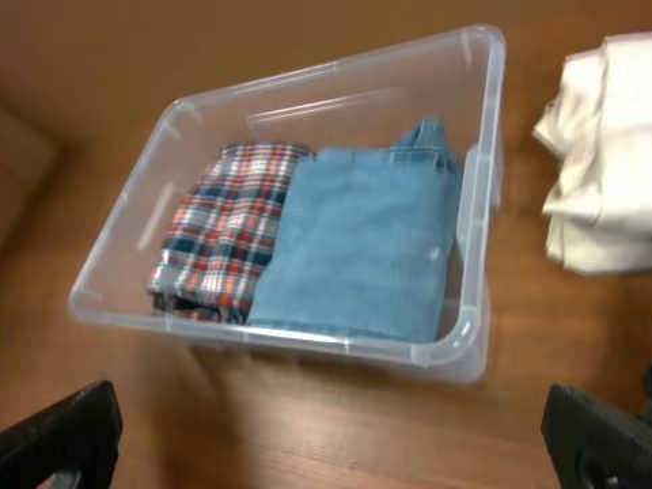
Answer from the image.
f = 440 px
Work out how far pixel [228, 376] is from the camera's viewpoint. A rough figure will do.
Close to 462 mm.

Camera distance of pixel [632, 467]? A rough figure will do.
Looks like 67 mm.

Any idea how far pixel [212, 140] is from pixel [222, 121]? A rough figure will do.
Somewhere around 41 mm.

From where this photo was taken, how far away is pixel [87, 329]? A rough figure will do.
That's 616 mm.

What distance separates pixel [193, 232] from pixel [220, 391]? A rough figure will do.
Somewhere around 169 mm.

